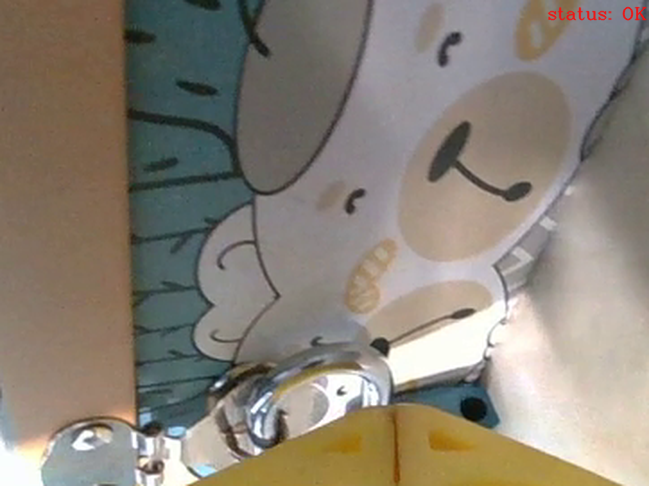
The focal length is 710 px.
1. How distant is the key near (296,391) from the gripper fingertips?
1.4 centimeters
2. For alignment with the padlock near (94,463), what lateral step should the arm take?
4.0 centimeters left
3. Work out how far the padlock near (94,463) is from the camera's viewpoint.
9.3 centimeters
